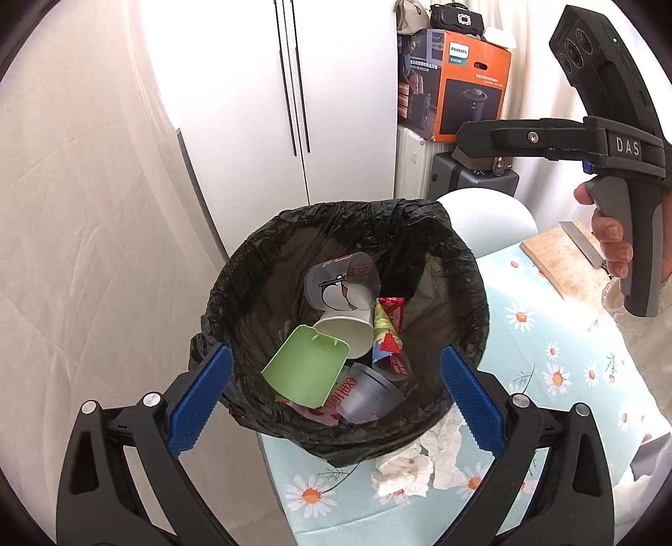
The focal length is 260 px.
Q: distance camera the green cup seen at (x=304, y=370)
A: Roughly 26.4 cm.
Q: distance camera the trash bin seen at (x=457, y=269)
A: Roughly 22.4 cm.
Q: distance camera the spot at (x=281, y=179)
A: Roughly 115.1 cm.
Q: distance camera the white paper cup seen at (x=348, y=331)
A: Roughly 29.4 cm.
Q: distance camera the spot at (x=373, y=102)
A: Roughly 99.9 cm.
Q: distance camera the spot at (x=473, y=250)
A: Roughly 51.9 cm.
